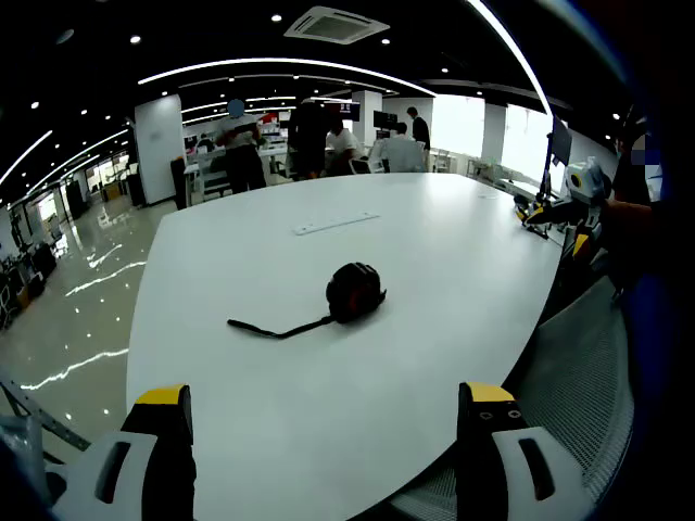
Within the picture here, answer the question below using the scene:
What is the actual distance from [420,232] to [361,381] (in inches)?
19.60

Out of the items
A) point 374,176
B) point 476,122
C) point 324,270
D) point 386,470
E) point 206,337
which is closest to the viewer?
point 386,470

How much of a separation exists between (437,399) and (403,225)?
1.781 ft

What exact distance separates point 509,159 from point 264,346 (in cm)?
581.3

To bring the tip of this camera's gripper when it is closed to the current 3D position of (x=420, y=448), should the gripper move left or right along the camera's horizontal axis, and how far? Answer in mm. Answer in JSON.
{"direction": "right", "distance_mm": 94}

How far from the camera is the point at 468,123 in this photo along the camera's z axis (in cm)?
412.5

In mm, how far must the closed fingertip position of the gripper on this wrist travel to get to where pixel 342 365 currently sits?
194

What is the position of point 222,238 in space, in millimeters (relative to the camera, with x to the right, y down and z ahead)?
(-328, -107, 603)

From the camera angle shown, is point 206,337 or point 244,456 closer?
point 244,456

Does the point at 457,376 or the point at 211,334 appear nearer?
the point at 457,376

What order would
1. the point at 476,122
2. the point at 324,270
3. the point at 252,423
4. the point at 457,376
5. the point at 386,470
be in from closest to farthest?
the point at 386,470 < the point at 252,423 < the point at 457,376 < the point at 324,270 < the point at 476,122

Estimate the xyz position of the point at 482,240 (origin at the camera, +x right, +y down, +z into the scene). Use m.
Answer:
(0.471, -0.112, 0.627)

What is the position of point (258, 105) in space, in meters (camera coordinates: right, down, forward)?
(-2.334, -5.153, 5.340)

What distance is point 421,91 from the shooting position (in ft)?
15.57

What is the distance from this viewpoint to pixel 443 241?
0.60 meters

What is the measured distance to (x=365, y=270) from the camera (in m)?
0.34

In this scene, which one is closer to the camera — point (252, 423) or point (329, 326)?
point (252, 423)

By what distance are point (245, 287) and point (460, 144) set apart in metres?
6.29

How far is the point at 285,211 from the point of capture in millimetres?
765

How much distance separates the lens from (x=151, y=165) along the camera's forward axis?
3.36m

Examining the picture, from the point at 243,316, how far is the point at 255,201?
0.65m

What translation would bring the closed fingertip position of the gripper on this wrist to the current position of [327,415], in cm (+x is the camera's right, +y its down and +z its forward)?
(-1.4, 10.8, 12.4)

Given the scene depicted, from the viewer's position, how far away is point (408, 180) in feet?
4.07

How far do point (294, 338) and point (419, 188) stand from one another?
1078mm

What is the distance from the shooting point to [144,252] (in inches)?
84.21

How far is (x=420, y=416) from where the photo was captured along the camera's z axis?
0.760ft

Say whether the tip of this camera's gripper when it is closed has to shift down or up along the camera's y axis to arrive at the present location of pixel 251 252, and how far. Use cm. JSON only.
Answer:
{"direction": "up", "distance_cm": 11.5}
